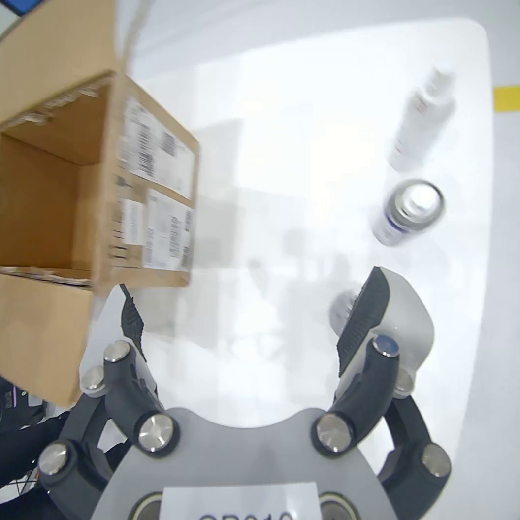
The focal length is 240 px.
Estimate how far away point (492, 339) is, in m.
0.244
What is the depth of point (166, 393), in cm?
38.3
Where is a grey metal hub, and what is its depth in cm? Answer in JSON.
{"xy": [157, 430], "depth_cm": 5.5}
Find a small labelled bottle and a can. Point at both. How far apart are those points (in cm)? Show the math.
Small labelled bottle: pixel (431, 105), depth ≈ 16.7 cm
Can: pixel (415, 205), depth ≈ 17.9 cm
Difference in the image plane ≈ 7.4 cm
Depth difference = 17.9 − 16.7 = 1.2 cm
Total distance = √(difference in the image plane² + depth difference²) = √(7.4² + 1.2²) = 7.5 cm
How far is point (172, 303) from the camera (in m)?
0.390
